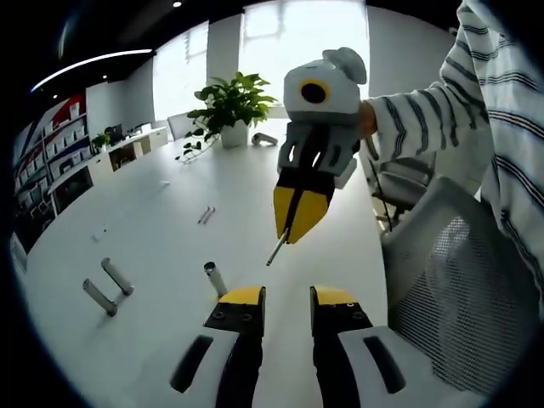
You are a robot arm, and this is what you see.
1. Compare the depth of point (166, 121) and point (231, 133). Which is farther? Answer in a sentence.
Point (166, 121) is deeper.
2. How far away from the viewer does point (139, 126) sit? No need to be exact. Tell me briefly.
Roughly 240 cm from the viewpoint.
3. Where along the depth axis is point (152, 170), counting from the camera? No need to be exact. Answer in a sentence.
Point (152, 170) sits about 58 cm away.
4. I need the depth offset of point (147, 197) relative to point (295, 122), please. No need to be exact. Tell me briefly.
Looks like 22 cm.
5. How far apart are point (231, 133) and point (189, 76) in real space, point to point? No need to be exact. Answer in a sentence.
I'd say 290 cm.
6. Work out how far point (189, 76) is from the camera's viewpoint. No need to be exact. Tell me briefly.
About 224 cm.
7. From point (152, 170), how far is point (139, 126)? No need to be exact. Answer in a sentence.
My estimate is 327 cm.
